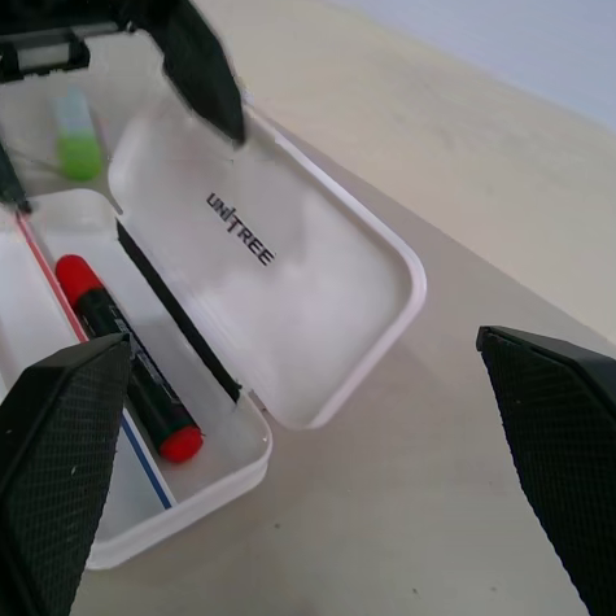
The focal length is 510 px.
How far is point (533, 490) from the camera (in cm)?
8.2
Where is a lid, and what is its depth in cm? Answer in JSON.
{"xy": [298, 288], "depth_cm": 20.3}
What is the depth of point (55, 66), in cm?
20.2
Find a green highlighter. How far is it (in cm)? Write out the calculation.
Position in the image: (77, 145)
Endpoints: (57, 139), (94, 130)
Size in the image = √((94 - 57)² + (139 - 130)²) = 38 px
Actual size ≈ 2.5 cm
Distance from the camera = focal length · actual size / size in the image = 510 · 2.5 / 38 = 33.6 cm
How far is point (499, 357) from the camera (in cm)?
9.4
